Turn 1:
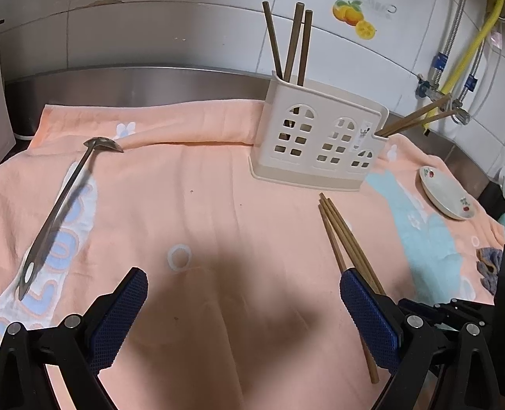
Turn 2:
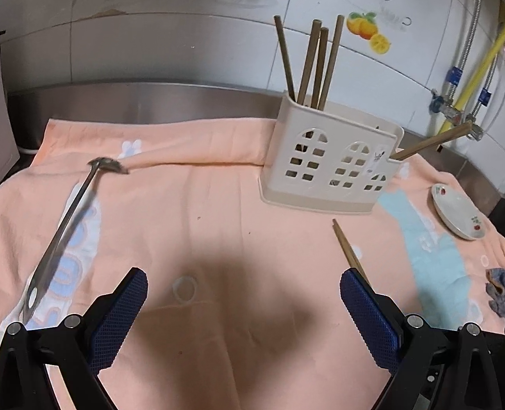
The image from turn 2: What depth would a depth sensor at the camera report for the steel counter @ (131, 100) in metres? 0.302m
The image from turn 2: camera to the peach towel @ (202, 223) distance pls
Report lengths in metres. 0.275m
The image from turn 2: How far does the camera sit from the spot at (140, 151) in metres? 0.330m
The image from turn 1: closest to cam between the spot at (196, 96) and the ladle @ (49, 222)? The ladle @ (49, 222)
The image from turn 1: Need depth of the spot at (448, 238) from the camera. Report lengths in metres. 0.356m
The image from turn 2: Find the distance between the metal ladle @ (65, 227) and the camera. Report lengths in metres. 0.217m
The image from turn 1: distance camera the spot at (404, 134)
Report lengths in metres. 0.469m
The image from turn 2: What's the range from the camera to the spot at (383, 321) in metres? 0.069m
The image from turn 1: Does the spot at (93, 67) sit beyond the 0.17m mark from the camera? Yes
